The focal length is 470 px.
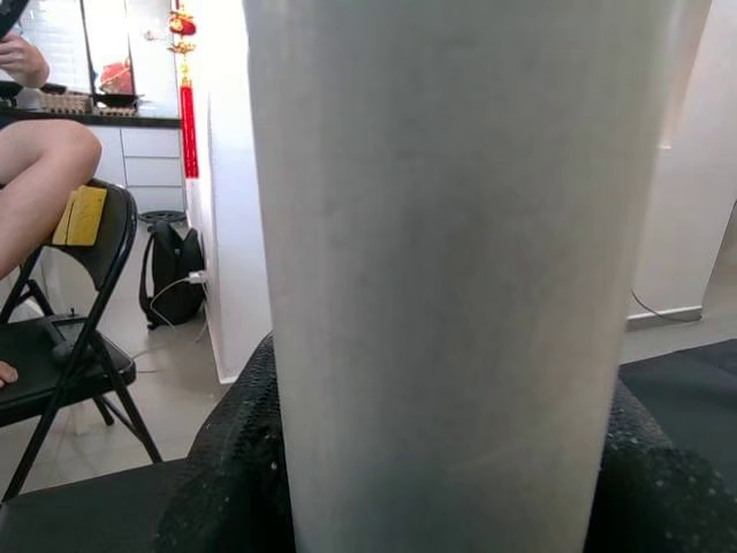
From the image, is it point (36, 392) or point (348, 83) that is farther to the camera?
point (36, 392)

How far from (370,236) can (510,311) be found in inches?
0.68

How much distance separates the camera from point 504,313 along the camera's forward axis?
1.99 inches

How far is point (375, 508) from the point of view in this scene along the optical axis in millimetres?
54

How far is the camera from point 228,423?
0.207 ft

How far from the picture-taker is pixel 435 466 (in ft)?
0.176

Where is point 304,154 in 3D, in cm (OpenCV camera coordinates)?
(-0.7, -1.2, 5.0)

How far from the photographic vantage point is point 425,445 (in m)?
0.054

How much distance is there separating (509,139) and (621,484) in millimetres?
46

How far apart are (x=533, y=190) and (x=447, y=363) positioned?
21mm

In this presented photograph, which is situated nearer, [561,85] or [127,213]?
[561,85]

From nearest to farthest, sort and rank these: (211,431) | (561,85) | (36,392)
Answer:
(561,85) → (211,431) → (36,392)

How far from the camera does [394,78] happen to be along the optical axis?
4.3 cm

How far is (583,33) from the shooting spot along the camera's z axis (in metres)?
0.041

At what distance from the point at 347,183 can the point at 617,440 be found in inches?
1.95

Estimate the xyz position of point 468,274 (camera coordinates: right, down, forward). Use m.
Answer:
(0.011, 0.000, 0.048)

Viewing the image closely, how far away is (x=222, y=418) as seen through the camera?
6.4 cm

